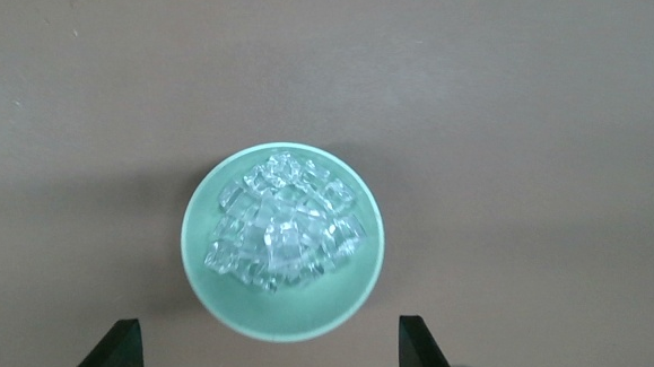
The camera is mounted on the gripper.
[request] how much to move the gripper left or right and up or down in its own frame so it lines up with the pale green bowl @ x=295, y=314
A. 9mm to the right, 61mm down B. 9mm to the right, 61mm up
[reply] A
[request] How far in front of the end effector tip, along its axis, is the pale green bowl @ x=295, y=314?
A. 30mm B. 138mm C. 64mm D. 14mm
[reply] B
